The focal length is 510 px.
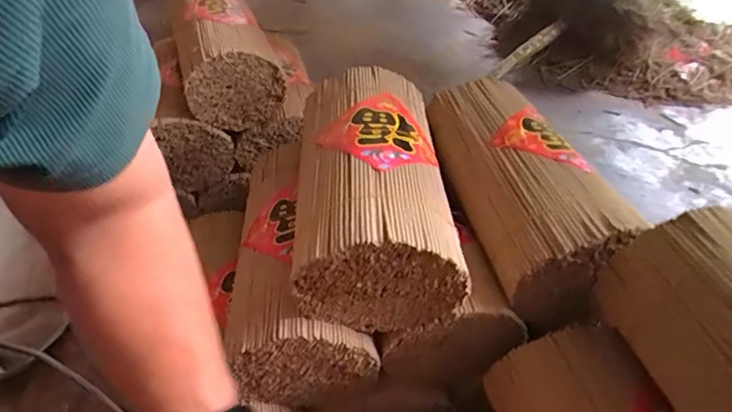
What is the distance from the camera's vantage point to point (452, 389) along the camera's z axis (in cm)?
54.3

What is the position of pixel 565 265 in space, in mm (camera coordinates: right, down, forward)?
(178, 53, 454)

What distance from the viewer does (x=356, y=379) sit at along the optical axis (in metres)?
0.512

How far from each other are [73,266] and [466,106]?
19.18 inches

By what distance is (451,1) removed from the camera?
1.770 metres

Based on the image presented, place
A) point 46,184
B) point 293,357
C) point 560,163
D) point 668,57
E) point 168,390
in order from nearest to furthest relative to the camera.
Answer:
1. point 46,184
2. point 168,390
3. point 293,357
4. point 560,163
5. point 668,57

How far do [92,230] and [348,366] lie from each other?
266 millimetres

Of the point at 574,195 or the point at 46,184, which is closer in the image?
the point at 46,184

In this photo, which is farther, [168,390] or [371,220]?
[371,220]

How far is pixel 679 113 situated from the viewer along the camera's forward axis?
1.297 meters

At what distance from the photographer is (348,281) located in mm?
424

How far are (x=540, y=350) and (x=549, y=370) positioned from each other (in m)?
0.020

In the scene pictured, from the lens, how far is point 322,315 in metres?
0.456

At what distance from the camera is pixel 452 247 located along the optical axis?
42.8cm

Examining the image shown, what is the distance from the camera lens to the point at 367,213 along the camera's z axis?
0.421 metres

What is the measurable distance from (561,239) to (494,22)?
140.7cm

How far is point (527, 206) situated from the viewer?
498 mm

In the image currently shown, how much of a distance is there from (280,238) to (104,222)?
0.811 feet

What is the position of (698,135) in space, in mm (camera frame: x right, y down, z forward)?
(805, -170, 1237)

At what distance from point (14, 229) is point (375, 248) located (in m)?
0.590

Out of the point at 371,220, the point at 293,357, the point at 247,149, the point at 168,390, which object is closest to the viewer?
the point at 168,390

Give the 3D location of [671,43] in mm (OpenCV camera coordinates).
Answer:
(967, -515, 1618)
